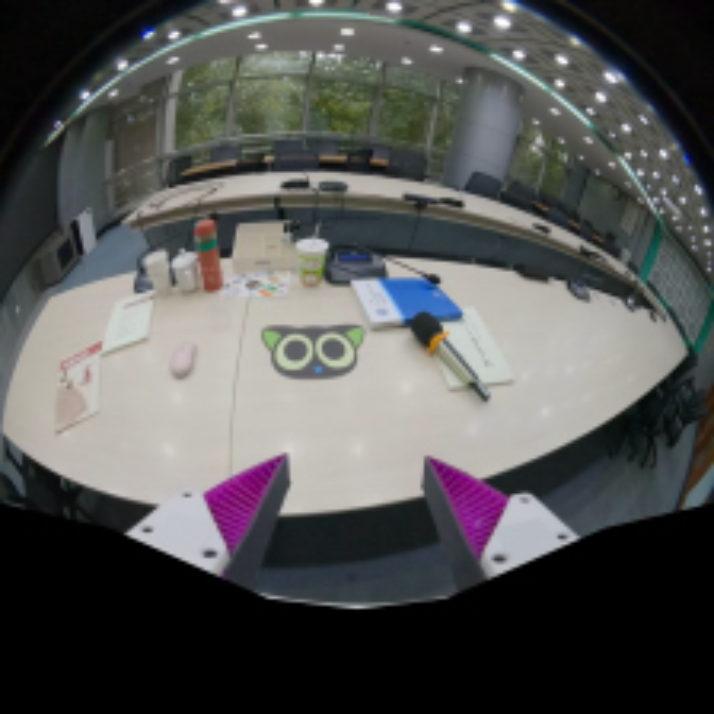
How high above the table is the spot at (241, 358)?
about 0.0 cm

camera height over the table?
about 47.3 cm

